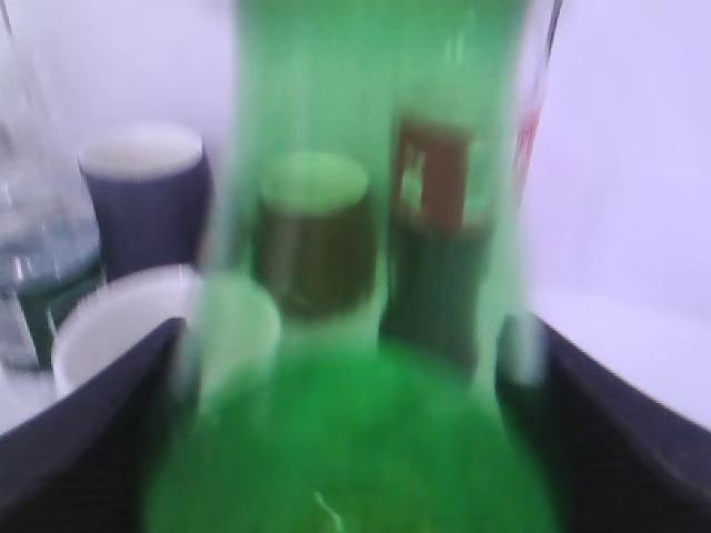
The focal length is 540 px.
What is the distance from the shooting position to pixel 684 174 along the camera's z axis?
0.421 m

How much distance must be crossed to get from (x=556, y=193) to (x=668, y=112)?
3.83 inches

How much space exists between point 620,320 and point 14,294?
1.449 ft

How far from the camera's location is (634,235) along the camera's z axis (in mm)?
454

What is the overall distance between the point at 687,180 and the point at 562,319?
14.2 centimetres

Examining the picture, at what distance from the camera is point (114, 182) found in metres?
0.389

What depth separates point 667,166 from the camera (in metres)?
0.421

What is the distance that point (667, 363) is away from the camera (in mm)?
404

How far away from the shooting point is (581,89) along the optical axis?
0.410 metres

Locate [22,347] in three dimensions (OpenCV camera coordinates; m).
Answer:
(-0.224, 0.067, 0.367)

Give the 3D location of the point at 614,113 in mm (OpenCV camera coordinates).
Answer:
(193, -100, 413)

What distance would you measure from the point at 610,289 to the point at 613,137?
137 mm

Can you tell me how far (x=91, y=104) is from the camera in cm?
50.4

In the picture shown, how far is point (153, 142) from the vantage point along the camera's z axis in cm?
45.6

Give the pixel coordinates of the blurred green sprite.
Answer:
(356,456)
